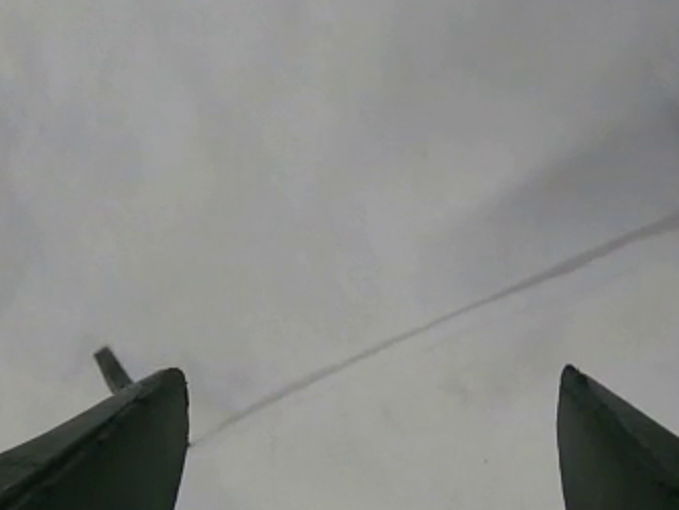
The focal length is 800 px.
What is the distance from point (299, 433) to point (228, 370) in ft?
0.101

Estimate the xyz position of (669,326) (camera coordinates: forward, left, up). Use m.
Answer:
(0.220, -0.094, -0.020)

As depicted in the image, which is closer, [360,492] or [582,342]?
[582,342]

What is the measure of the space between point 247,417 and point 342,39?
12.3cm

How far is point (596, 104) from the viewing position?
0.211 meters

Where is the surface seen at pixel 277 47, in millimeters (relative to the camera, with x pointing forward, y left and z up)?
(231, 17, 58)

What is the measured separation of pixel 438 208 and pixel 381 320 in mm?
39

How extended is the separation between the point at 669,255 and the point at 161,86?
0.506 feet

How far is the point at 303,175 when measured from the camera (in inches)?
9.36

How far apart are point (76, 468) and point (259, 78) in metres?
0.155

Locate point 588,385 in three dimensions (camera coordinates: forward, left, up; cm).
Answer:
(13.0, -4.1, -2.2)

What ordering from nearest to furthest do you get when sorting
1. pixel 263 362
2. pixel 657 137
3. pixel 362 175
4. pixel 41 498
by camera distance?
pixel 41 498 < pixel 657 137 < pixel 362 175 < pixel 263 362

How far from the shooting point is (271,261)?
0.810 ft

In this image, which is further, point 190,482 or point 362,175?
point 190,482

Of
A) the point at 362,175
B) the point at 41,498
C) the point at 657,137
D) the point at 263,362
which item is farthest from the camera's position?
the point at 263,362

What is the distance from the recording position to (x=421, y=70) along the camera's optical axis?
0.222 meters

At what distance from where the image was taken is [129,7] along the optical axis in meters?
0.239

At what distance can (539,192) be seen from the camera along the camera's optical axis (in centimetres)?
22.1

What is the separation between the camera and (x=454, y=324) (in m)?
0.236

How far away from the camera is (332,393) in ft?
0.828

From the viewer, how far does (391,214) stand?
0.234m

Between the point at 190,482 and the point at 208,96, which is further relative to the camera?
the point at 190,482

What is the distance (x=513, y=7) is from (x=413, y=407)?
120 millimetres
